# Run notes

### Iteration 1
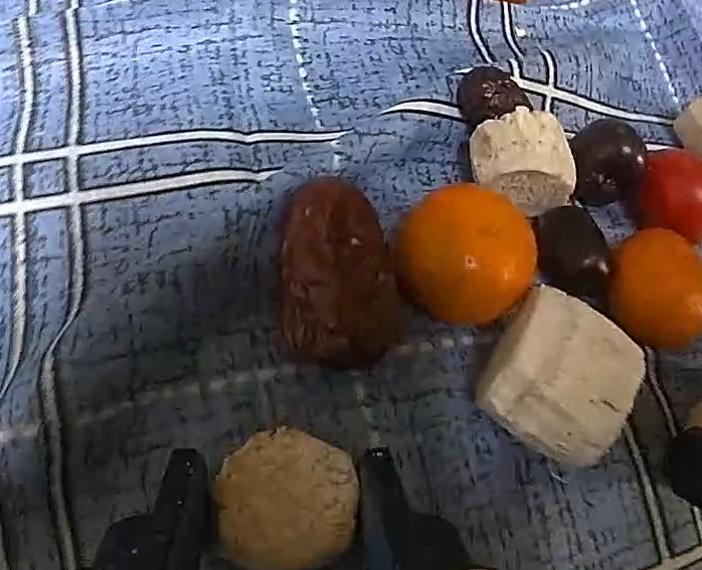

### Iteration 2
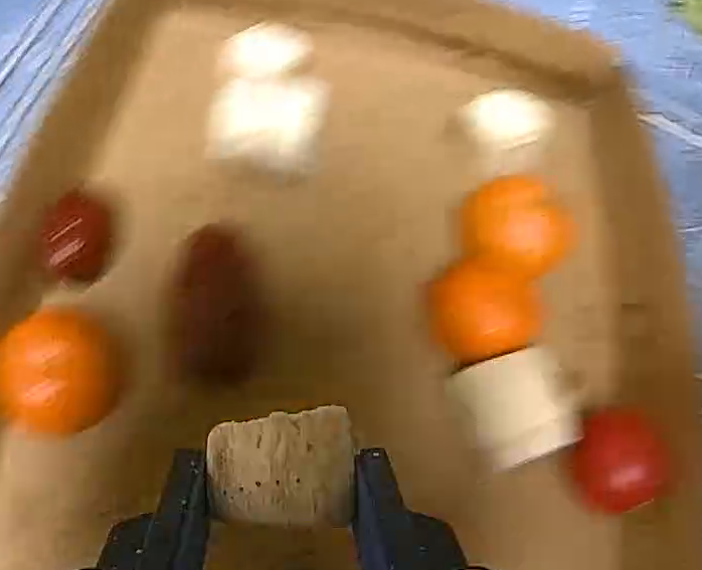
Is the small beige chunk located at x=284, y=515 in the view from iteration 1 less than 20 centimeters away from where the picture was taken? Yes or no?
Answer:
yes
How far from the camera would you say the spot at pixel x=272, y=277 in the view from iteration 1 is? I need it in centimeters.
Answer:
15
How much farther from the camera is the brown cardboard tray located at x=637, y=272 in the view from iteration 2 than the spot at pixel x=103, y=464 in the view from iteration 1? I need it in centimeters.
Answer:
9
